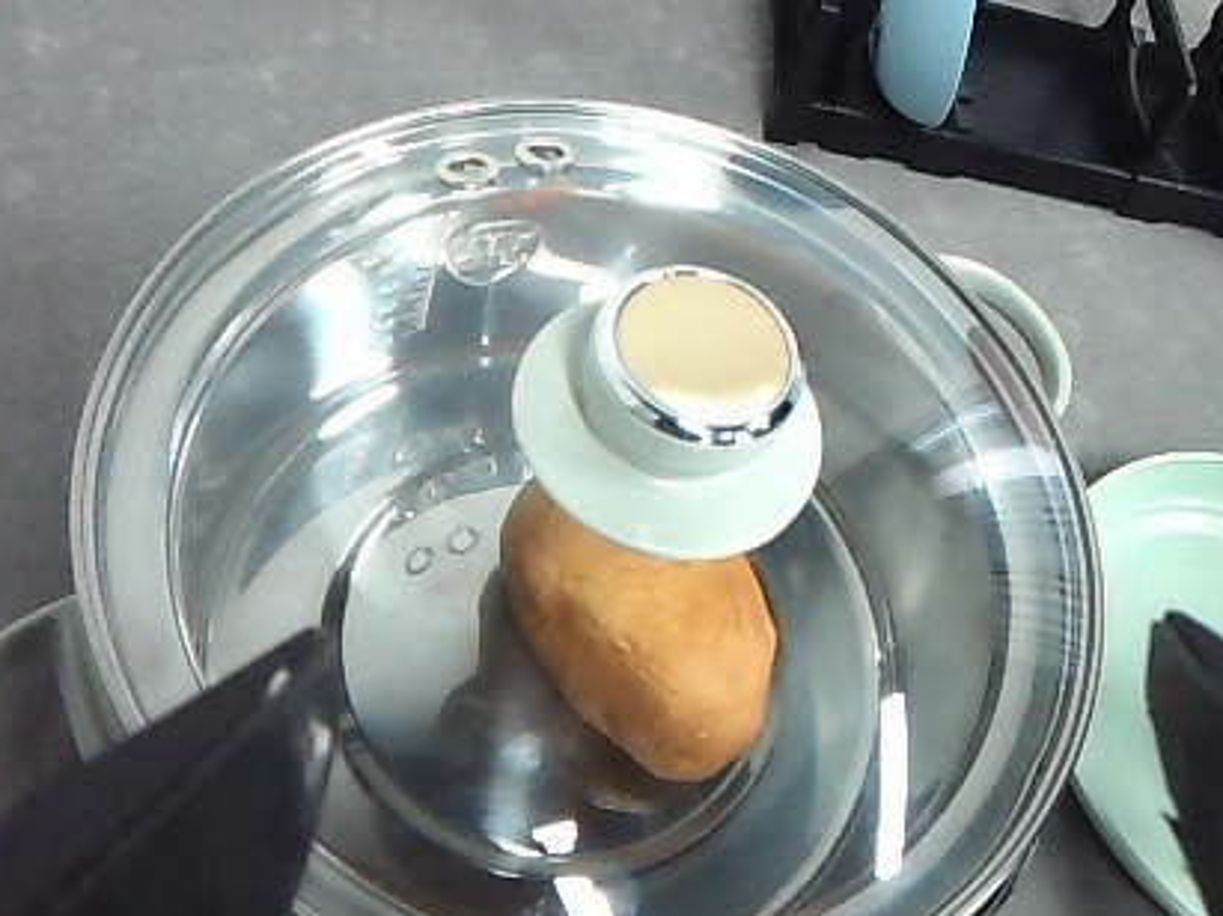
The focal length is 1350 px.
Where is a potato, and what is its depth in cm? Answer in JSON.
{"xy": [641, 631], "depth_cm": 34.6}
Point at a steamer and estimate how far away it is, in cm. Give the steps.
Pixel: (578, 602)
Edge pixels: (75, 573), (1096, 573)
Size in the image = 1096 - 75 = 1021 px
Actual size ≈ 24.1 cm
Distance = focal length * actual size / size in the image = 1350 * 24.1 / 1021 = 31.9 cm
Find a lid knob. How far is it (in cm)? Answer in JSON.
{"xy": [665, 408], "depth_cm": 27.5}
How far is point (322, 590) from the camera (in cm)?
39.1
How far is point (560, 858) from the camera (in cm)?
37.4
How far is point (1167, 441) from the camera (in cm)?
59.1
